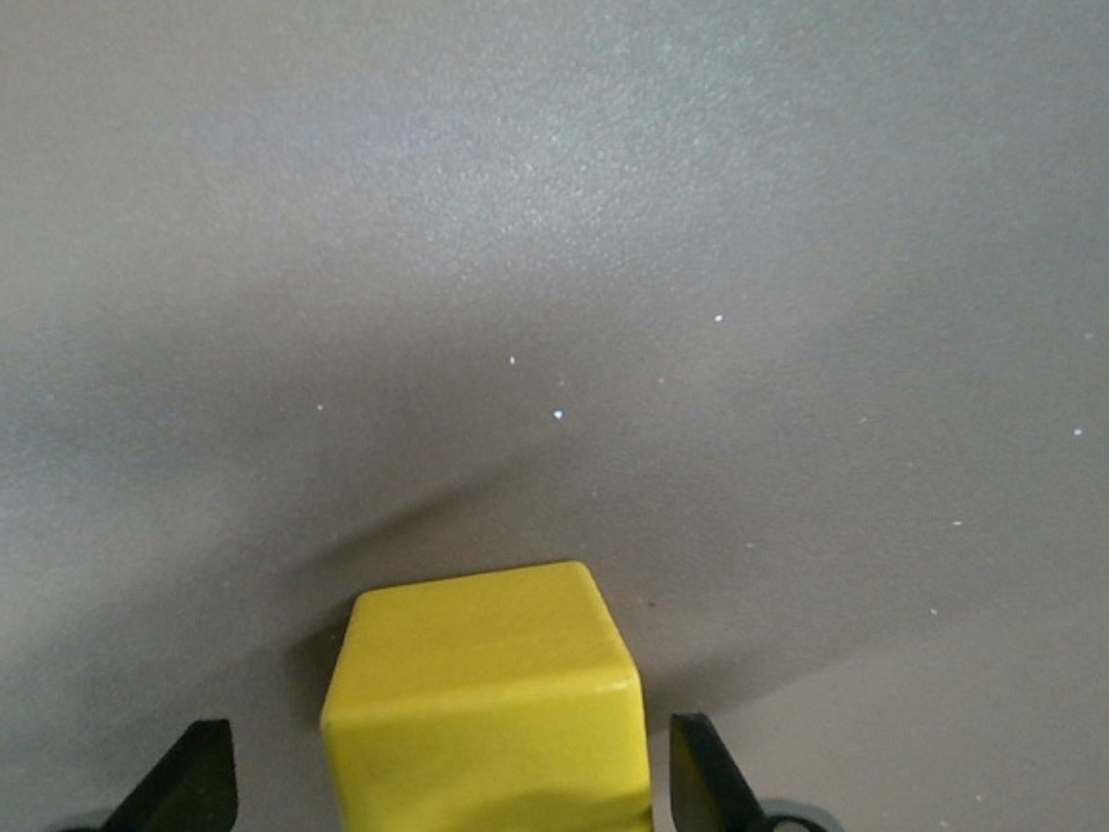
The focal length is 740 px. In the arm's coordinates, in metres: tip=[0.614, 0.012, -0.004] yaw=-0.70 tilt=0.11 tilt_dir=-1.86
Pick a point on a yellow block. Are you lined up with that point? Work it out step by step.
Yellow block: pixel (488, 739)
Where the gripper would land: (453, 731)
Offset right in the picture ≈ 0.006 m
Offset up in the picture ≈ 0.019 m
Picture right, in the arm's axes = (cos(yaw), sin(yaw)) = (cos(-0.70), sin(-0.70)) = (0.765, -0.644)
Picture up, in the arm's axes = (-sin(yaw), cos(yaw)) = (0.644, 0.765)
Move = offset right * picture right + offset up * picture up = 0.006 * (0.765, -0.644) + 0.019 * (0.644, 0.765) = (0.017, 0.011) m
New position = tip + move = (0.614, 0.012) + (0.017, 0.011) = (0.631, 0.023) m
Distance to move = sqrt(0.017^2 + 0.011^2) = 0.02025 m
Lined up (within 0.02 m)? 0.02025 >= 0.02, so no
